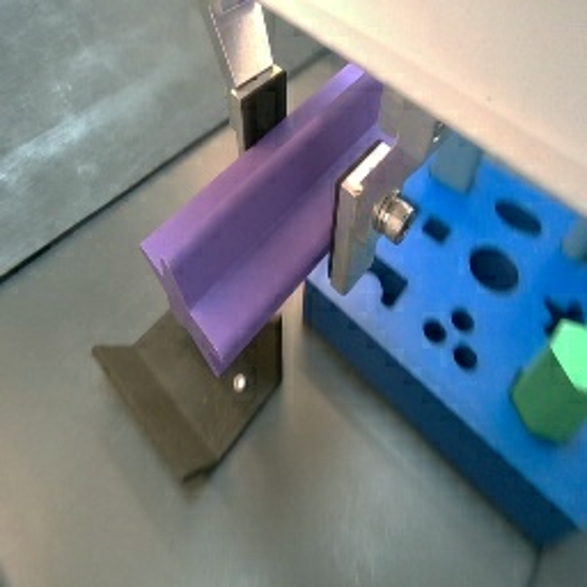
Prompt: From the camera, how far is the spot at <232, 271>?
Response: 124 millimetres

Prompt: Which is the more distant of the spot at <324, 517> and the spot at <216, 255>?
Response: the spot at <324, 517>

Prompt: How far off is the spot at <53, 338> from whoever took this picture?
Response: 342 millimetres

